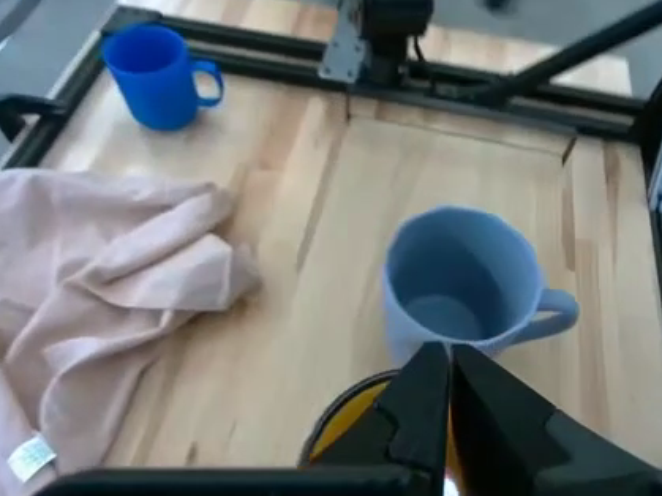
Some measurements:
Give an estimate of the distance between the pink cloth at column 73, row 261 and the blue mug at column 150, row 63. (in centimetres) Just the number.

25.4

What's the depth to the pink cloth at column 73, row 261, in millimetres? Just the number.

517

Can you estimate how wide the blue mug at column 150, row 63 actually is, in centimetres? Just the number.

8.7

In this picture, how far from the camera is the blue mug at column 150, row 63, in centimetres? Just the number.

60.3

